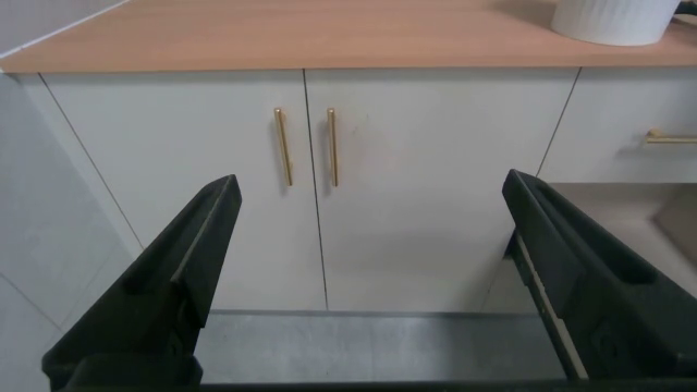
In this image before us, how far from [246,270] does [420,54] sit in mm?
579

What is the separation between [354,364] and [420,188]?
1.730 ft

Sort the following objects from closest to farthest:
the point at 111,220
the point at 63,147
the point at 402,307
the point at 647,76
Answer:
the point at 647,76
the point at 63,147
the point at 111,220
the point at 402,307

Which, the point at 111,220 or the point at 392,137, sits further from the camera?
the point at 111,220

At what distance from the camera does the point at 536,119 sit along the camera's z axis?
0.539m

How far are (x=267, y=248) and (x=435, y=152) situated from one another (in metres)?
0.394

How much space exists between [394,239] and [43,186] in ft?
1.999

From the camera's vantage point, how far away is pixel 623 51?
18.53 inches

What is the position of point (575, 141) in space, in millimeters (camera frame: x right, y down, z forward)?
(359, -94, 566)

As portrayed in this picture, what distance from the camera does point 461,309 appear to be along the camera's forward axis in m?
0.906

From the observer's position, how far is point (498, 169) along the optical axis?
1.982ft

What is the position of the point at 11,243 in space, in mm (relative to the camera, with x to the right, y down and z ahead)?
(-495, 64, 514)

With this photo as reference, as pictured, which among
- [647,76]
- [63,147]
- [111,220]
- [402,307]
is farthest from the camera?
[402,307]

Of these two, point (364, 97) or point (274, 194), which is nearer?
point (364, 97)

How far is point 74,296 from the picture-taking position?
2.049 ft

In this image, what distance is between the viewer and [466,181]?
2.043 ft

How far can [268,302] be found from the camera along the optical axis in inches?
34.69

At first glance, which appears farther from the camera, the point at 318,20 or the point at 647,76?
the point at 318,20

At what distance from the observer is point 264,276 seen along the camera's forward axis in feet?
2.656

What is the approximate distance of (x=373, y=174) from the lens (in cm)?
61.4

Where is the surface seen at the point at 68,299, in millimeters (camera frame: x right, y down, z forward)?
(-491, 175, 613)

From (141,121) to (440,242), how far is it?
58.0 centimetres

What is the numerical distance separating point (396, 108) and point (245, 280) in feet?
1.756
